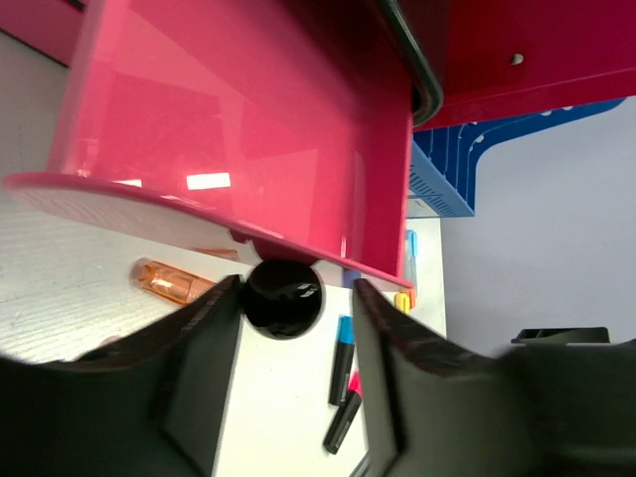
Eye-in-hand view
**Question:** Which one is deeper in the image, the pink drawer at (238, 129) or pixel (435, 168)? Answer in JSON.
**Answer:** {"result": "pixel (435, 168)"}

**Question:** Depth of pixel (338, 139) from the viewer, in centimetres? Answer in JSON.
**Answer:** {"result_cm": 22.1}

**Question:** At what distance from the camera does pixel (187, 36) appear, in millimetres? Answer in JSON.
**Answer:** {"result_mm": 147}

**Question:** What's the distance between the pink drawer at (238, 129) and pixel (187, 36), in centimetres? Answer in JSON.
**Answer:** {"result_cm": 4.0}

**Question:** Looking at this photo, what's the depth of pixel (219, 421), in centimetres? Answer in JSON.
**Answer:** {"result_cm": 11.4}

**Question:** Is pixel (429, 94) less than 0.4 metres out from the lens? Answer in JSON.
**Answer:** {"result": true}

